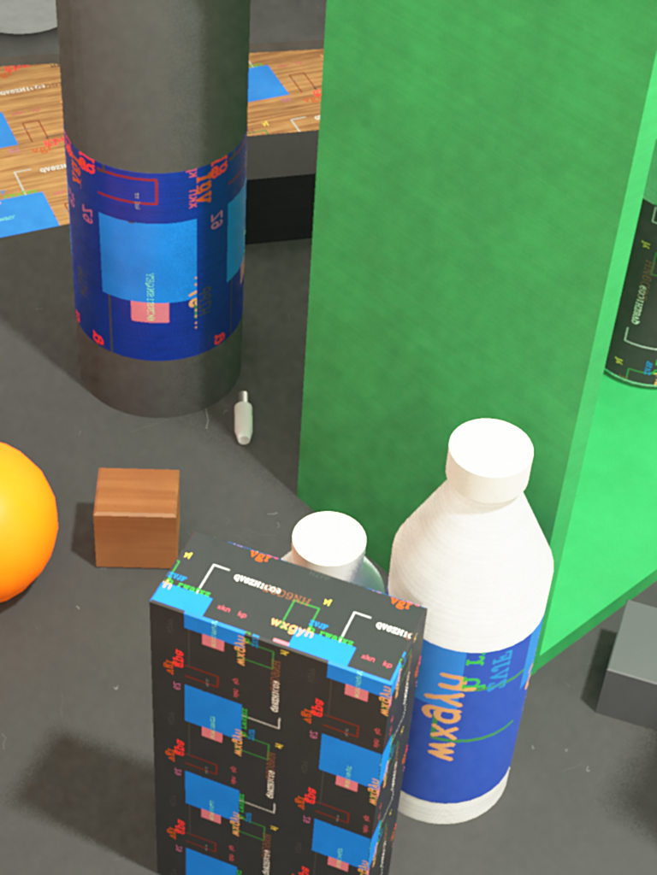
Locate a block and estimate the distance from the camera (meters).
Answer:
(137, 518), 0.779 meters

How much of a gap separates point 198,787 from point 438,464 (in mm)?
187

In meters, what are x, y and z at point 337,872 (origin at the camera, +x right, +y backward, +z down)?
(0.003, -0.632, 0.164)

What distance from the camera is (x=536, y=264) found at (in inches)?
24.74

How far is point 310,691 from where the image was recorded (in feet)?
1.855

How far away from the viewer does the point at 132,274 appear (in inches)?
32.10

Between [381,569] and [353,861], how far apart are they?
21.1 centimetres

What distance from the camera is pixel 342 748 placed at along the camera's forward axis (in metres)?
0.579

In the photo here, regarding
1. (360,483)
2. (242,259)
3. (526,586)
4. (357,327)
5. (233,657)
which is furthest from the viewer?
(242,259)

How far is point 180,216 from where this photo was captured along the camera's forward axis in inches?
31.22

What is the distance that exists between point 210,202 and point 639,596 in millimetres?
280

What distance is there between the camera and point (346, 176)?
0.694 metres

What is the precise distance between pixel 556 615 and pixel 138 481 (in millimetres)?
207

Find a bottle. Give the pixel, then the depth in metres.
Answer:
(471, 621), 0.618 metres

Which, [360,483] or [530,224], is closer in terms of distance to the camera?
[530,224]

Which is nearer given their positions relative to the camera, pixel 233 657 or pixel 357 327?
pixel 233 657

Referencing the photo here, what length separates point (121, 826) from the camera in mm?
700

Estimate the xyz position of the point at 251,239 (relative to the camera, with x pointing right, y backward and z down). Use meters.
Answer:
(-0.046, -0.990, -0.117)

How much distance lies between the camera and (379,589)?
0.703 meters
